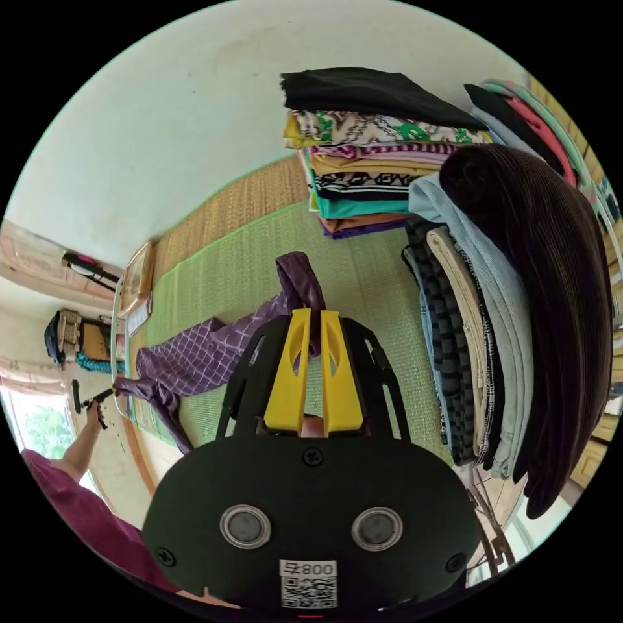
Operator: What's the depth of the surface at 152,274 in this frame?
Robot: 28.2 inches
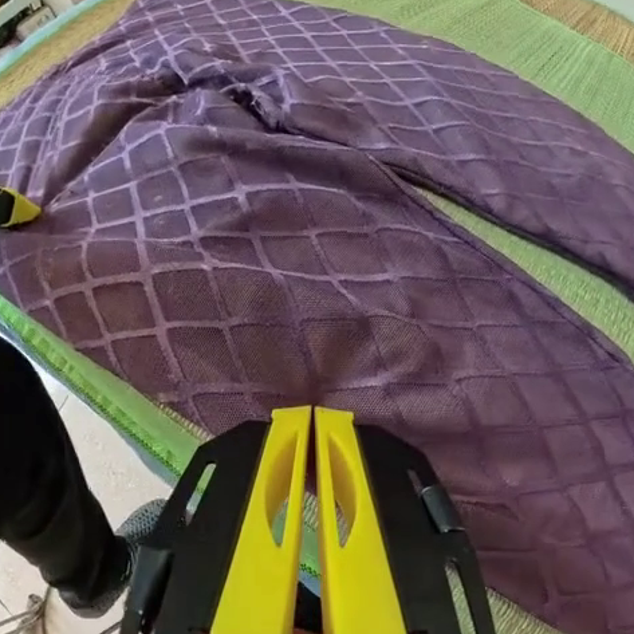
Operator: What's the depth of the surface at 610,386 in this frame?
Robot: 8.5 inches
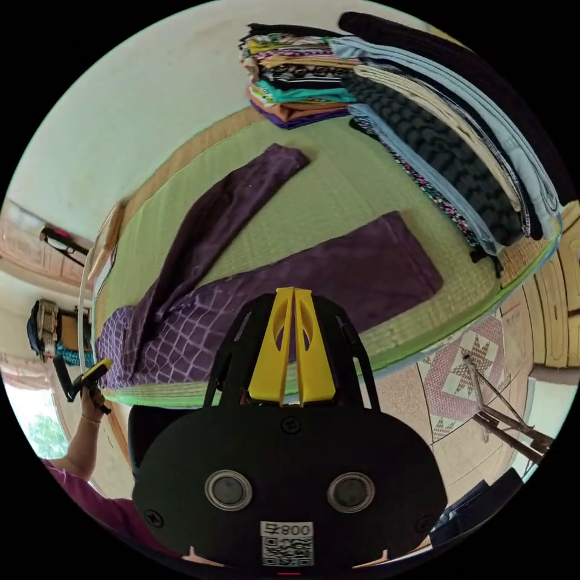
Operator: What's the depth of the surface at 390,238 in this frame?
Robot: 8.6 inches
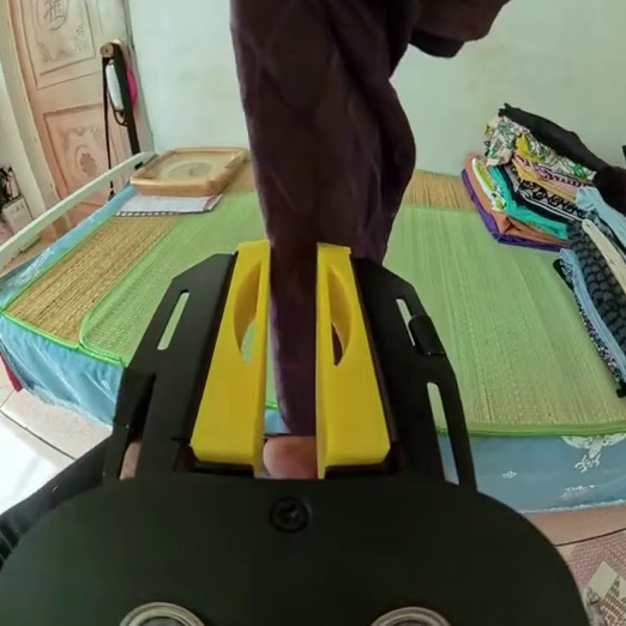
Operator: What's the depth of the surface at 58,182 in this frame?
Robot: 66.2 inches
